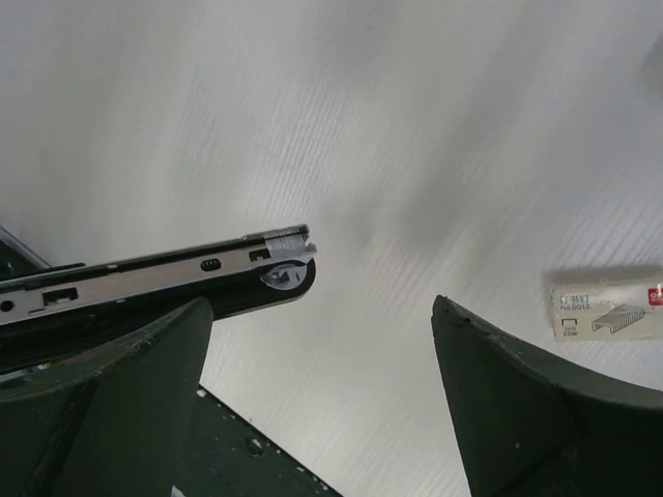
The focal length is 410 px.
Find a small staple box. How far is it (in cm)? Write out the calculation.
Position in the image: (606, 308)
Edge pixels: (606, 279), (610, 340)
Span in the image = sqrt((610 - 606)^2 + (340 - 279)^2) = 61 px
Actual span ≈ 3.1 cm
Depth = focal length * actual span / span in the image = 410 * 3.1 / 61 = 20.8 cm
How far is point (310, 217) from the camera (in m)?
0.279
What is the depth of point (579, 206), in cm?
21.2
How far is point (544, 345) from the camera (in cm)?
23.3
